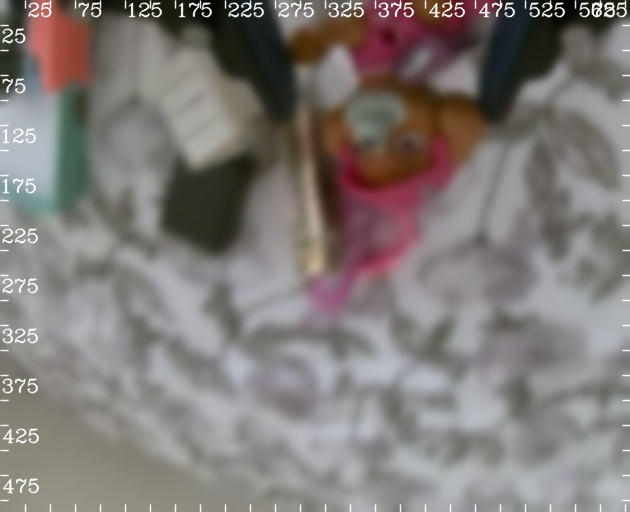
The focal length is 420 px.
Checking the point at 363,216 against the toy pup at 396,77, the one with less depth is the toy pup at 396,77.
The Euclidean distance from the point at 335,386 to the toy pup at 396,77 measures 22 cm.
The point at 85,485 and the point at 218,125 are 44 cm apart.
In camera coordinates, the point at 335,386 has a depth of 27 cm.
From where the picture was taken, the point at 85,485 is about 37 cm away.
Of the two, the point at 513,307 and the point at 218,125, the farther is the point at 513,307.
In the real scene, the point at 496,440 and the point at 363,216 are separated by 22 cm, point to point.
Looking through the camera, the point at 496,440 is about 28 cm away.
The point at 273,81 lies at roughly 9 cm from the camera.
